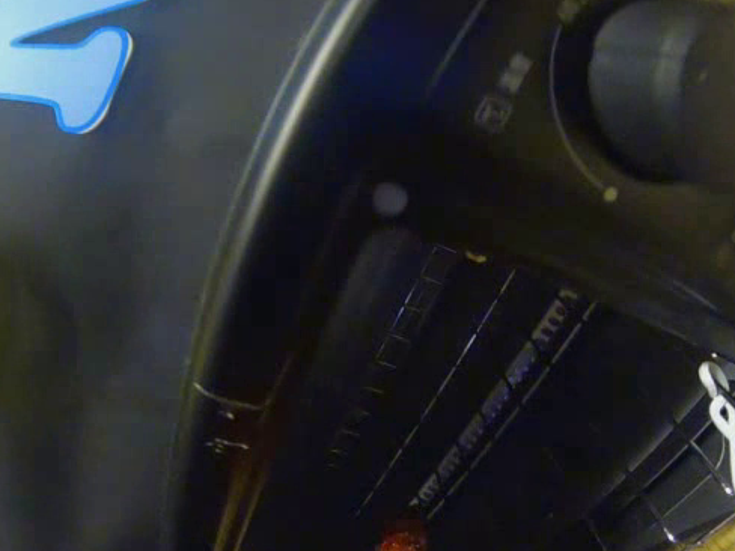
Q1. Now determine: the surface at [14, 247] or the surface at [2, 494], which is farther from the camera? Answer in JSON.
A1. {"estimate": "surface at [2, 494]"}

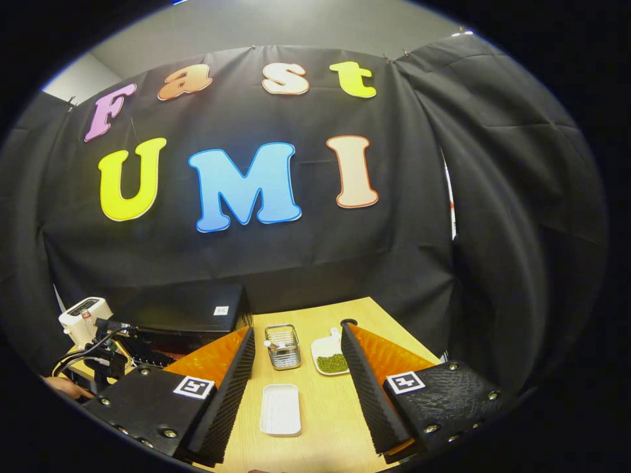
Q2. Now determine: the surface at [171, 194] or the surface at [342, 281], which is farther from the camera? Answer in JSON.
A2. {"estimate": "surface at [342, 281]"}

